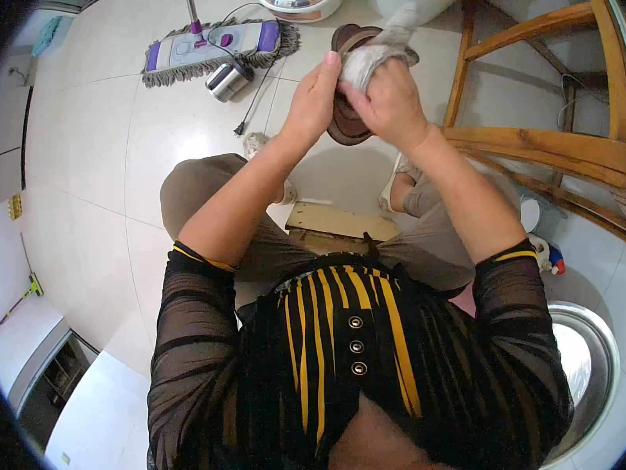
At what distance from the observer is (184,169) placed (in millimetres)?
313

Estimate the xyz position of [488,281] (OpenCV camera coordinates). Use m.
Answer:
(0.219, 0.060, 0.238)

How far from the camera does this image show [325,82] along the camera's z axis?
21.2 centimetres

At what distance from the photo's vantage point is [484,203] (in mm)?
232

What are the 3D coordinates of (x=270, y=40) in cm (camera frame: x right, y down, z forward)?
(-14.1, -57.4, 53.1)

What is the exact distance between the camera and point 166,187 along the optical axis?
31.1cm

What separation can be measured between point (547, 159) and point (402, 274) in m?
0.350

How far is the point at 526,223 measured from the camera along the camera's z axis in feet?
2.067

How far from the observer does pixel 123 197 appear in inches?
29.69

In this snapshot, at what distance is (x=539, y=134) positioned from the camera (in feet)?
0.773

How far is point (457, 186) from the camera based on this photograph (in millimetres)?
244

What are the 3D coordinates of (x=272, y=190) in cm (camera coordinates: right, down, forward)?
(-4.6, -4.9, 26.1)

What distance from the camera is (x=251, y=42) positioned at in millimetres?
528
